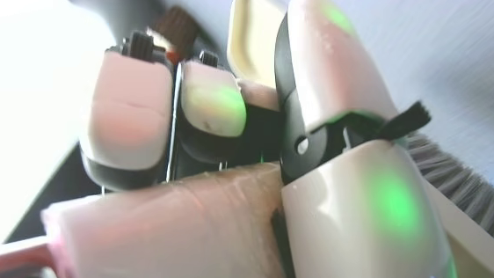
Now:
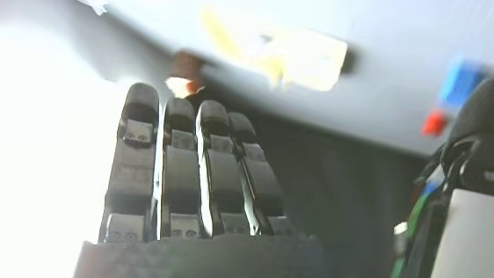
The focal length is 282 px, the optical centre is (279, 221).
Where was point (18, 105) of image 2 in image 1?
out of view
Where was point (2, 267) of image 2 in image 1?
out of view
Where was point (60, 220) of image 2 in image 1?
out of view
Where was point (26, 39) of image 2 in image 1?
out of view
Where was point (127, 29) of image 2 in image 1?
out of view
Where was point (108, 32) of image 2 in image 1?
out of view
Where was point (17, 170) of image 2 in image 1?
out of view
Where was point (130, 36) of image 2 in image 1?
out of view
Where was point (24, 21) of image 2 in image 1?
out of view
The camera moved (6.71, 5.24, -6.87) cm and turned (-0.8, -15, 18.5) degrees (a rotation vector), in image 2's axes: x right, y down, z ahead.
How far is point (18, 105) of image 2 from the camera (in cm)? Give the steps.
Match in image 1: out of view, so can't triangulate
Depth by eye: about 42.3 cm
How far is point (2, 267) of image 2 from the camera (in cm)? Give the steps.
Match in image 1: out of view, so can't triangulate
Depth by eye: about 45.3 cm
